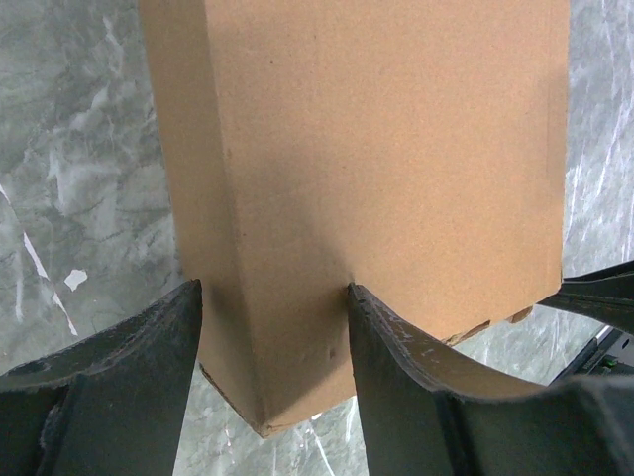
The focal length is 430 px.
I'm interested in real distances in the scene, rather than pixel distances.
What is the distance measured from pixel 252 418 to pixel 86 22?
147mm

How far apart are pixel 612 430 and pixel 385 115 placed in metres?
0.125

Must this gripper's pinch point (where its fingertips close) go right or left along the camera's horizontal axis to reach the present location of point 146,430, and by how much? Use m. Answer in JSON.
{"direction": "left", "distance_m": 0.022}

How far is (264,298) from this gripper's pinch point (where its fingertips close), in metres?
0.020

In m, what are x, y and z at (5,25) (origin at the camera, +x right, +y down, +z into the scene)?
(-0.100, -0.068, 0.130)

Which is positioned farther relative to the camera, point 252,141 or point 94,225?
point 94,225

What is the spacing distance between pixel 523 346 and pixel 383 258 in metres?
0.254

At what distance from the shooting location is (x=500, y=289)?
7.81 inches

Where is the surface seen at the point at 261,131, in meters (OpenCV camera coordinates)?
(-0.016, -0.030, 0.121)

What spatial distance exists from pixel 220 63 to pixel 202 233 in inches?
2.22

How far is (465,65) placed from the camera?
164 millimetres

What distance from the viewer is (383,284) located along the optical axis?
0.156m

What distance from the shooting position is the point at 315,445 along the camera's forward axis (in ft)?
0.762

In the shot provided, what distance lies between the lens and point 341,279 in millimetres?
144

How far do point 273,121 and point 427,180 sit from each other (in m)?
0.066

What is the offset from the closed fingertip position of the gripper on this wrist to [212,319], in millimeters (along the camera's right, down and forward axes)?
(-23, 11, 4)

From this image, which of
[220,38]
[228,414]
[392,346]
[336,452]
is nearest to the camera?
[392,346]

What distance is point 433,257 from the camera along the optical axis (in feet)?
0.552

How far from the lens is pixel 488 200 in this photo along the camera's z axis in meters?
0.183

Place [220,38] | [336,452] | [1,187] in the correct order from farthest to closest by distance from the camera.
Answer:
[336,452] → [1,187] → [220,38]

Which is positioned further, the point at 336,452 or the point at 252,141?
the point at 336,452

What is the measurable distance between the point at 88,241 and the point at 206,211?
0.053 metres

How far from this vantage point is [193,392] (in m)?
0.185

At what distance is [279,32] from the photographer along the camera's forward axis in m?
0.120

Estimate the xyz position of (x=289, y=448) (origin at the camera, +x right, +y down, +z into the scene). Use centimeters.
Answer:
(-1.4, 11.0, 22.2)

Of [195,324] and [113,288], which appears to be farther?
[113,288]

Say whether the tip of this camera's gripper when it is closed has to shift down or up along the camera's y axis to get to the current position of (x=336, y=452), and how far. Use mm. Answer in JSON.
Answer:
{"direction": "down", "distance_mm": 103}
